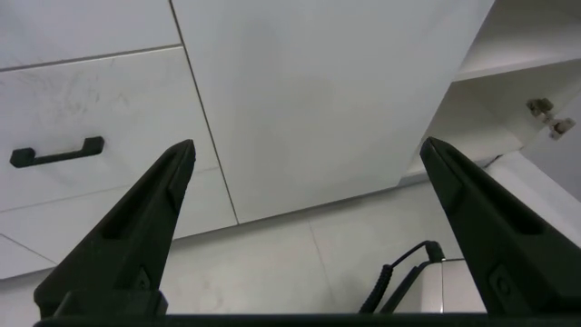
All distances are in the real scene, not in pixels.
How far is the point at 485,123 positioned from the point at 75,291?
952 mm

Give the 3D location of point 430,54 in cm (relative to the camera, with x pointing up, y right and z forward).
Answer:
(16.1, 20.3, 42.9)

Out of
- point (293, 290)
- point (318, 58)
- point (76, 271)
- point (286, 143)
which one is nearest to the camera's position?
point (76, 271)

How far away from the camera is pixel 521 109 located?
2.450 ft

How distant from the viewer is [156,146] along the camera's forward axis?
1.412ft

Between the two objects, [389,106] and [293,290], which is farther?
[293,290]

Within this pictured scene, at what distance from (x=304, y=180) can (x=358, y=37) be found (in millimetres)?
290

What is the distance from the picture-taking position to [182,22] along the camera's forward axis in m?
0.307

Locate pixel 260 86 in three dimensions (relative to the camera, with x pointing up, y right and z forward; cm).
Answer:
(10.6, -3.8, 39.2)

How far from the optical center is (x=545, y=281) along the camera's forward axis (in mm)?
68

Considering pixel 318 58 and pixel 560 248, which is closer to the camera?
pixel 560 248

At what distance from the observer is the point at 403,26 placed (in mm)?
379

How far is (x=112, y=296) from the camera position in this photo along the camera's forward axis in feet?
0.212

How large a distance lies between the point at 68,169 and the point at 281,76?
33.4 centimetres

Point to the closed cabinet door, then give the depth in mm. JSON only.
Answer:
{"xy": [318, 91], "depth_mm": 424}

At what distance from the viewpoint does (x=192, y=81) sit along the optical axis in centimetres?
36.2

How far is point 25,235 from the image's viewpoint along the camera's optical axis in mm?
533

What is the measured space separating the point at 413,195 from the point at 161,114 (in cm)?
68.7
